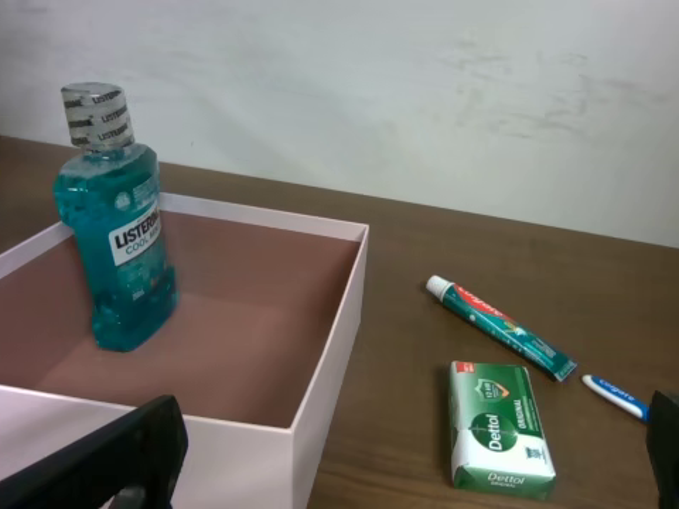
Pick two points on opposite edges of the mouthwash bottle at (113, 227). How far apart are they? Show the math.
Physical span: about 17.6 cm
Edge pixels: (91, 84), (132, 349)
Span in pixels = sqrt((132 - 91)^2 + (349 - 84)^2) = 268 px
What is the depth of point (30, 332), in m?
0.280
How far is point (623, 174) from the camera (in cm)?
58.1
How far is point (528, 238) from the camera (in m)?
0.587
